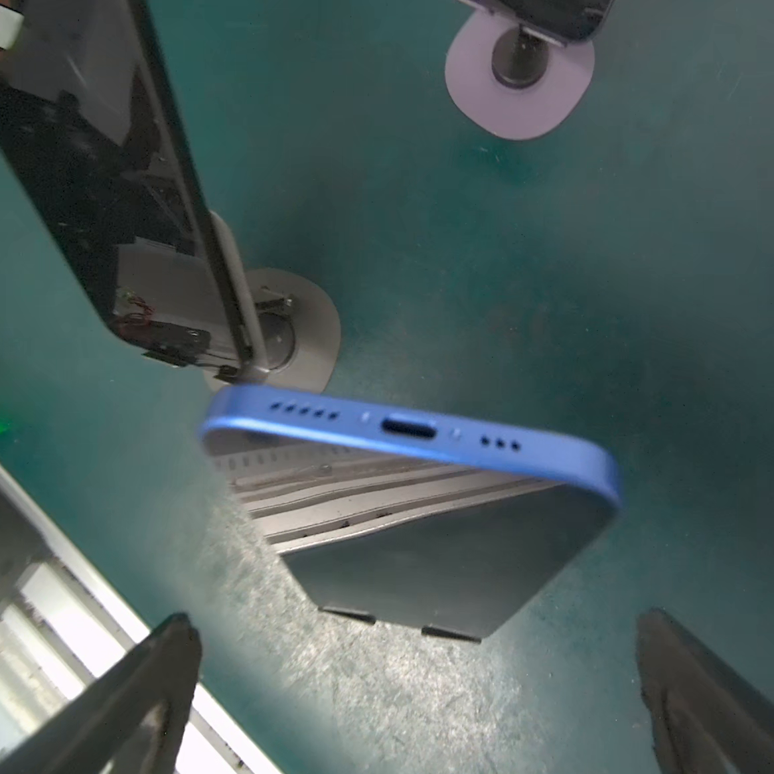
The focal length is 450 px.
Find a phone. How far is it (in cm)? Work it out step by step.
Location: (424, 516)
Edge pixels: (231, 489), (581, 549)
Size in pixels = sqrt((581 - 231)**2 + (549 - 489)**2) = 355 px
Actual size ~ 6.6 cm
Distance from the camera = focal length * actual size / size in pixels = 450 * 6.6 / 355 = 8.4 cm
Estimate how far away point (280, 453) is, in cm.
6.9
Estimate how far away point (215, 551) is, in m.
0.26
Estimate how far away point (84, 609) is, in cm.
26.2
